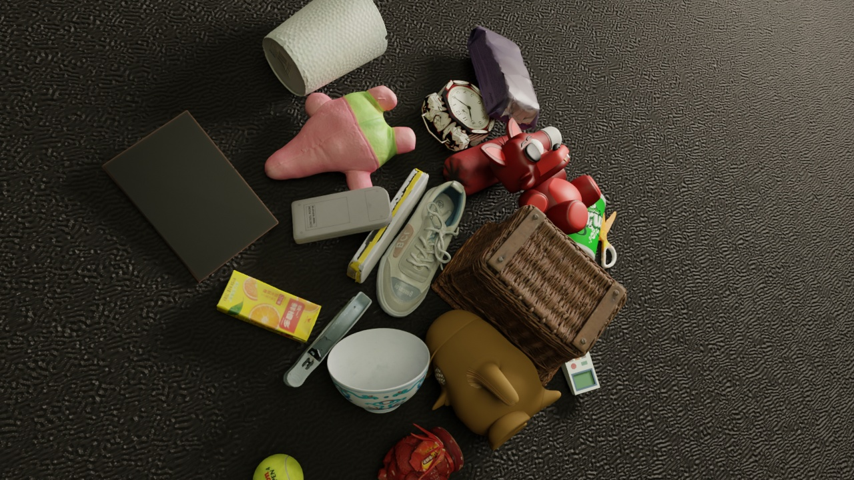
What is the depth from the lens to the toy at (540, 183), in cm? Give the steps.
Opposite edges: (507, 124), (588, 219)
Physical size parallel to the image plane ≈ 20.0 cm
Size in pixels = √((588 - 507)² + (219 - 124)²) = 125 px
Focal length ≈ 610 px
Depth = focal length · physical size / size in pixels = 610 · 20.0 / 125 = 97.6 cm
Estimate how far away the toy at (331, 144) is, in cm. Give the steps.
Opposite edges: (264, 162), (415, 146)
Physical size parallel to the image plane ≈ 23.9 cm
Size in pixels = √((415 - 264)² + (162 - 146)²) = 152 px
Depth = focal length · physical size / size in pixels = 610 · 23.9 / 152 = 95.9 cm
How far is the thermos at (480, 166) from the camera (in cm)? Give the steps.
Opposite edges: (459, 182), (553, 126)
Physical size parallel to the image plane ≈ 19.1 cm
Size in pixels = √((553 - 459)² + (182 - 126)²) = 109 px
Depth = focal length · physical size / size in pixels = 610 · 19.1 / 109 = 106.9 cm
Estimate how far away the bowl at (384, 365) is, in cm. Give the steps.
Opposite edges: (326, 364), (430, 364)
Physical size parallel to the image plane ≈ 14.8 cm
Size in pixels = 430 - 326 = 104 px
Depth = focal length · physical size / size in pixels = 610 · 14.8 / 104 = 86.8 cm
